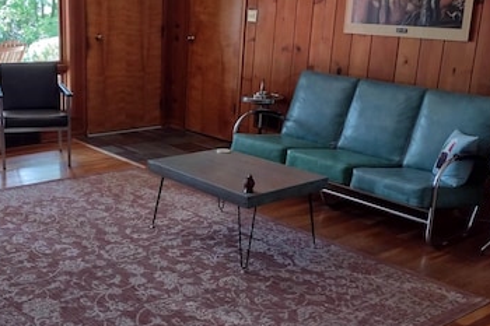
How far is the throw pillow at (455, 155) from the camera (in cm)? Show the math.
Opposite edges: (461, 131), (443, 187)
True size ≈ 34.6 cm
Size in the image = √((461 - 443)² + (187 - 131)²) = 59 px
Focal length ≈ 630 px
Depth = focal length × true size / size in the image = 630 × 34.6 / 59 = 369.5 cm
